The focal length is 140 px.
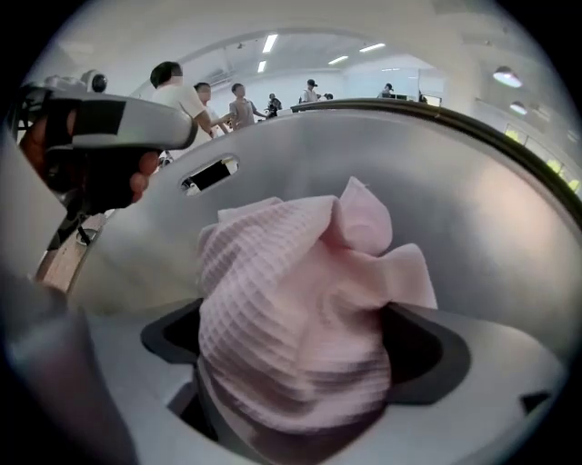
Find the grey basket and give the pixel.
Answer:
(472, 200)

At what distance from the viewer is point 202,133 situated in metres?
0.811
